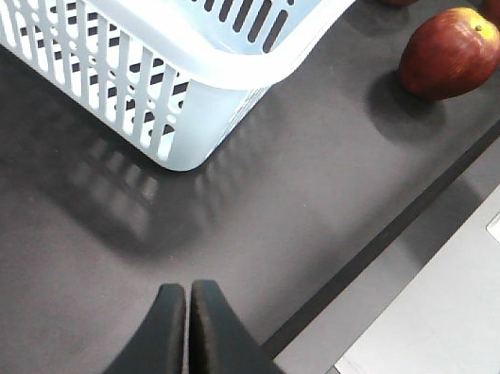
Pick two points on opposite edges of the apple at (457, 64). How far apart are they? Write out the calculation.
True size ≈ 7.0 cm
Opposite edges: (420, 26), (478, 85)
Size in the image = √((478 − 420)² + (85 − 26)²) = 83 px
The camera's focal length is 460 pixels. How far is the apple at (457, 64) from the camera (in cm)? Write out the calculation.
Depth = focal length × true size / size in the image = 460 × 7.0 / 83 = 38.8 cm
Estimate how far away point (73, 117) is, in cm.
35.6
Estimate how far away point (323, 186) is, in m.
0.384
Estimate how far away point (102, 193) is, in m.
0.335
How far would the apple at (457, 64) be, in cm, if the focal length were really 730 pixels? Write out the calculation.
Depth = focal length × true size / size in the image = 730 × 7.0 / 83 = 61.6 cm
